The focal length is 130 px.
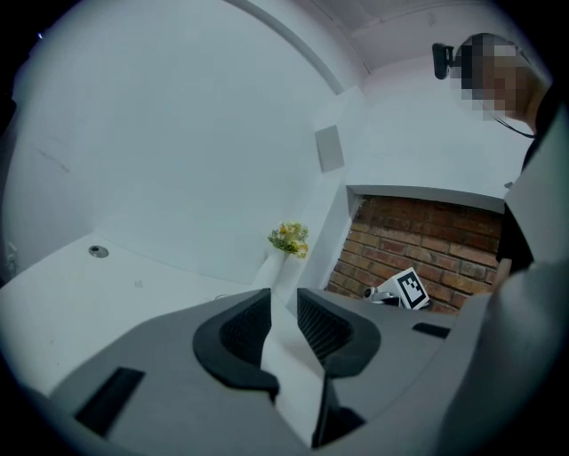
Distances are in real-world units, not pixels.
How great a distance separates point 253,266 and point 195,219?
0.317 meters

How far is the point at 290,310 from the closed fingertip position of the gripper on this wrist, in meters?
0.566

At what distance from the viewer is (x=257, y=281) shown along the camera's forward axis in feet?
1.578

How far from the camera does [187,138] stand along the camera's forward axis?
34.4 centimetres

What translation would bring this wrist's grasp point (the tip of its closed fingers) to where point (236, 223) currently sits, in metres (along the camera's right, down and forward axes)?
(-0.198, -0.067, 0.405)

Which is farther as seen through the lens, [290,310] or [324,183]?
[324,183]

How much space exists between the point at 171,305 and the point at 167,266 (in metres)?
0.176

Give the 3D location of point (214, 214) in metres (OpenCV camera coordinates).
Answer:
(-0.258, -0.049, 0.459)

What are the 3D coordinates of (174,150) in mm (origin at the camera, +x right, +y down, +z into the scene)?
(-363, -252, 332)

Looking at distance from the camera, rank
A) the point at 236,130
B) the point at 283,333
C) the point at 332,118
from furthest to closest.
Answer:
the point at 332,118 → the point at 236,130 → the point at 283,333

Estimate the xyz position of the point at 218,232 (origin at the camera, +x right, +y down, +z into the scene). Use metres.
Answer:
(-0.253, 0.021, 0.479)

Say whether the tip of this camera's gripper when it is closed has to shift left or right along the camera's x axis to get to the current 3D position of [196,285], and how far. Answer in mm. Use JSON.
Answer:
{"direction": "left", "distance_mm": 320}

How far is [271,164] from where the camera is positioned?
54.6 centimetres

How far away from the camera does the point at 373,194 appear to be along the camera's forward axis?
1.943 ft

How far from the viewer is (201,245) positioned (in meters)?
0.450

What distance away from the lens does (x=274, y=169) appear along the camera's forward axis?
0.558m

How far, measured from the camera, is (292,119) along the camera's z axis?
548 mm

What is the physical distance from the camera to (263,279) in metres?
0.478

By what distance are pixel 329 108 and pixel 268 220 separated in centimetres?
75.8

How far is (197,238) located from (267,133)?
1.665 ft

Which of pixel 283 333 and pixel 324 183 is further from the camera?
pixel 324 183

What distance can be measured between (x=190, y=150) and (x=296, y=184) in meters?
0.469

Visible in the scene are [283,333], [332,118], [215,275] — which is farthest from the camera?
[332,118]

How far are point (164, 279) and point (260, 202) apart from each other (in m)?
0.450

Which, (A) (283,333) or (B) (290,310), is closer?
(A) (283,333)

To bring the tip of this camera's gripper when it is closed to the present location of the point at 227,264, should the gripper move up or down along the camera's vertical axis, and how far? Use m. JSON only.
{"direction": "down", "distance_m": 0.103}

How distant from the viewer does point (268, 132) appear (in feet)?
1.655
